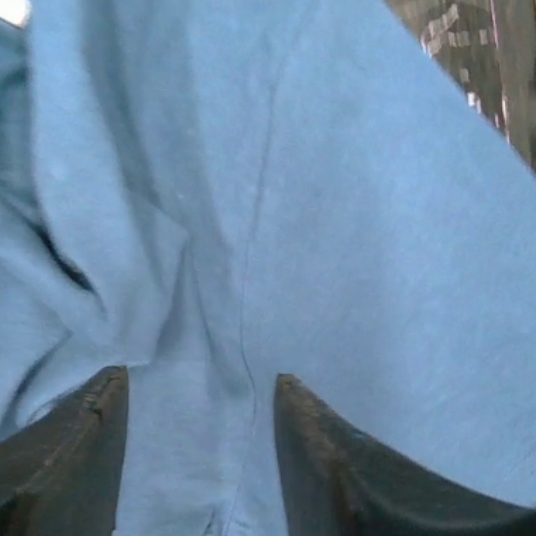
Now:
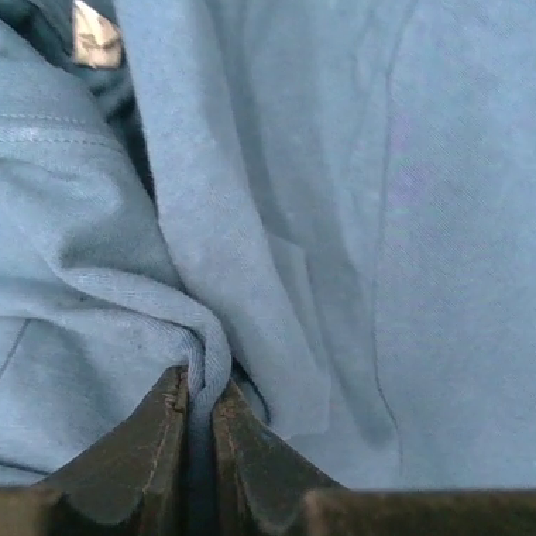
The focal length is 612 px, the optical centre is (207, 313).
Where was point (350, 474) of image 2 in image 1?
[209, 424]
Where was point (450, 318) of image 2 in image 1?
[304, 300]
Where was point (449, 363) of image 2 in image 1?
[300, 338]
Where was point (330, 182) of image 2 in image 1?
[216, 175]
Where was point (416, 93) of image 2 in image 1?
[293, 110]
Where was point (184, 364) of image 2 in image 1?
moved
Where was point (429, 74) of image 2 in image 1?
[305, 95]
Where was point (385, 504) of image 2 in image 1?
on the gripper
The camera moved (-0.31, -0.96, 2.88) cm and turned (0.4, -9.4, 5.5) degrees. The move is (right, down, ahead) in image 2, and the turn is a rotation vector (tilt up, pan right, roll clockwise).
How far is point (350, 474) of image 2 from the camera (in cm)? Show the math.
Same point in image 1: (209, 424)
Lens distortion: small
With the camera's turn undone = (209, 424) rotated by (-0.4, 9.4, -5.5) degrees = (321, 425)
Parallax in y = 425 - 474 = -49 px
Pixels from centre = 425 - 313 = 112 px
Depth = (focal length * move down - pixels from centre * move ahead) / parallax = (612 * (-0.96) - 112 * 2.88) / (-49) = (-587.52 - 322.56) / (-49) = -910.08 / (-49) = 18.6 cm
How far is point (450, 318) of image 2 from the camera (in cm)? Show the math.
Same point in image 1: (304, 300)
Lens distortion: small
With the camera's turn undone = (304, 300) rotated by (-0.4, 9.4, -5.5) degrees = (409, 289)
Parallax in x = 409 - 450 = -41 px
Pixels from centre = 409 - 207 = 202 px
Depth = (focal length * move right - pixels from centre * move ahead) / parallax = (612 * (-0.31) - 202 * 2.88) / (-41) = (-189.72 - 581.76) / (-41) = -771.48 / (-41) = 18.8 cm
